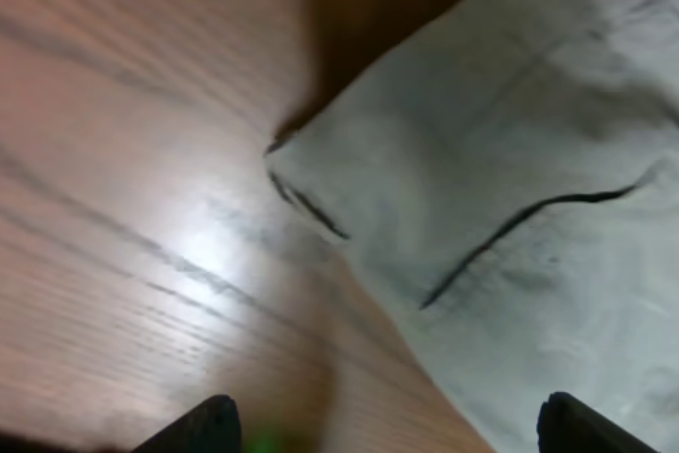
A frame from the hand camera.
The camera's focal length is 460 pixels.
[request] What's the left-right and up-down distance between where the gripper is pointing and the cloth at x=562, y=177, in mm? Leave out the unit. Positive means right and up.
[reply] 87, 6
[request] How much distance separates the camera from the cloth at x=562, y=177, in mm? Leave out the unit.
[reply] 231
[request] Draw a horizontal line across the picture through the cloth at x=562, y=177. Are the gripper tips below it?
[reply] yes
